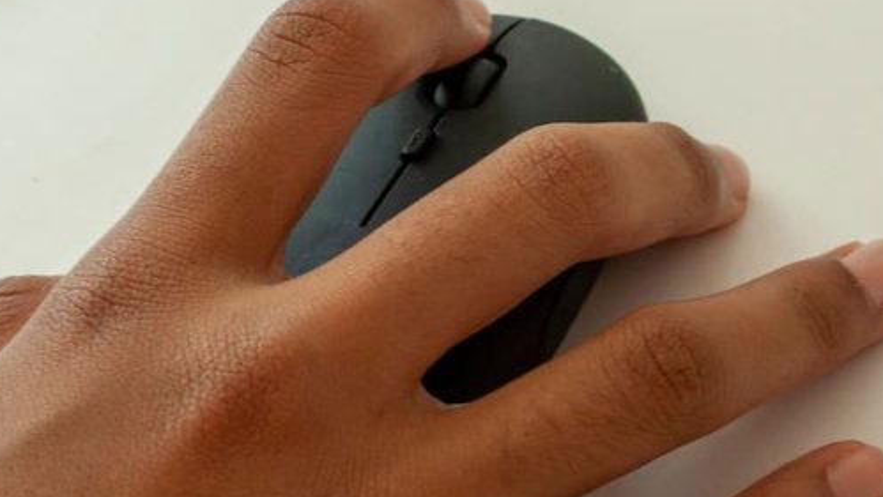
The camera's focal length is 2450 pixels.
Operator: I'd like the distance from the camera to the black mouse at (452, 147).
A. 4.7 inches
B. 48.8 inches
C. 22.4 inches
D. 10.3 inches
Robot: C. 22.4 inches
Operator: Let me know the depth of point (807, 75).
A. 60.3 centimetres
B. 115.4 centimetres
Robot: A. 60.3 centimetres
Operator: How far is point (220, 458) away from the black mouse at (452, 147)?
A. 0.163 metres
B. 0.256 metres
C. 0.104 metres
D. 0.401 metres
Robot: C. 0.104 metres
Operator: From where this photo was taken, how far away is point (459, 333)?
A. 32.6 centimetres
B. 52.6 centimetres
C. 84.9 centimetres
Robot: B. 52.6 centimetres
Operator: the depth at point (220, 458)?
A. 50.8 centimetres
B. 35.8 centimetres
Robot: A. 50.8 centimetres
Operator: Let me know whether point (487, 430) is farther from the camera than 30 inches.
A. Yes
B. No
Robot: B. No
